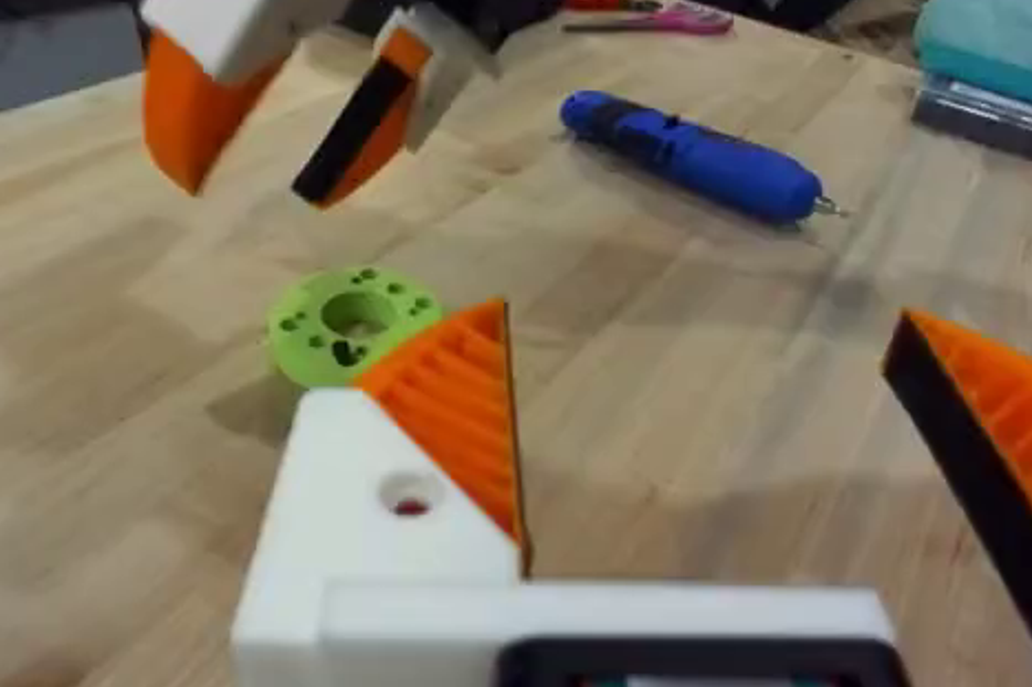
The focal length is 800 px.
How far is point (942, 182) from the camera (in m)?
0.662
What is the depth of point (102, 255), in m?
0.459
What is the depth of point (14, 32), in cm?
132.5
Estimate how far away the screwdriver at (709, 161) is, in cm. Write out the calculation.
Real size ≈ 22.7 cm
Endpoints: (563, 103), (844, 216)
Apparent size = √((844 − 563)² + (216 − 103)²) = 303 px
Distance from the camera = focal length × real size / apparent size = 800 × 22.7 / 303 = 59.9 cm
